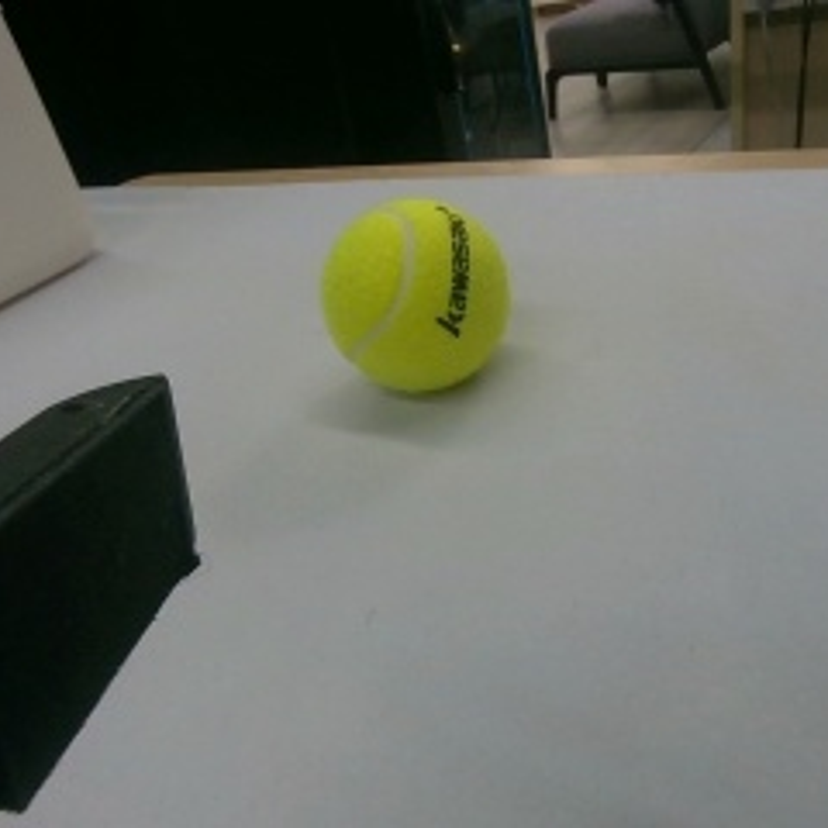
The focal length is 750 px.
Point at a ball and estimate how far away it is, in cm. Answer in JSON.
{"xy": [415, 294], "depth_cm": 23.6}
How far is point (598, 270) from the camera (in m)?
0.339
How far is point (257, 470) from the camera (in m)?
0.254
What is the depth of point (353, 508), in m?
0.228
